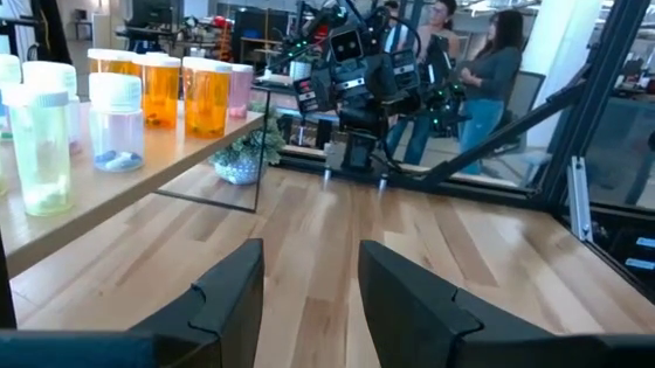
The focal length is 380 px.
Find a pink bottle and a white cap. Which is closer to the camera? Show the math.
Pink bottle: pixel (242, 71), depth ≈ 45.8 cm
White cap: pixel (115, 89), depth ≈ 23.5 cm
Comparison: 23.5 < 45.8
Answer: white cap
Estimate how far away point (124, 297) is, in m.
0.358
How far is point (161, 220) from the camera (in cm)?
50.9
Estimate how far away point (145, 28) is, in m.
5.305
